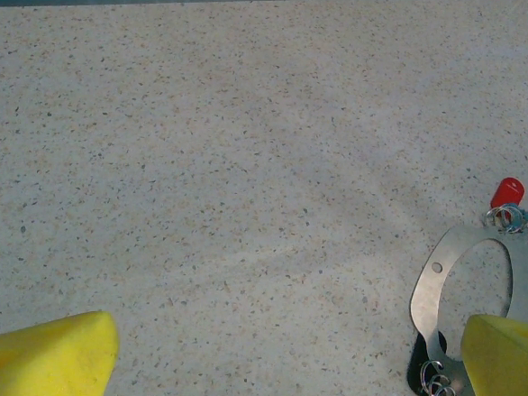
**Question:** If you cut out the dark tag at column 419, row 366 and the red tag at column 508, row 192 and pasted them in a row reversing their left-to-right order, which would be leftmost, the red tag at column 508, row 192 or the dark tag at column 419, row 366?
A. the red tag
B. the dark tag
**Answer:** A. the red tag

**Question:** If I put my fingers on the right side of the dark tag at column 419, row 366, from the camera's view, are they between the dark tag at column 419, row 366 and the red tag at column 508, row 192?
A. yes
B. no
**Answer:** A. yes

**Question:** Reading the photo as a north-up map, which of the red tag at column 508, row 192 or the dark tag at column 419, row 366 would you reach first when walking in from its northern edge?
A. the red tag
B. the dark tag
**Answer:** A. the red tag

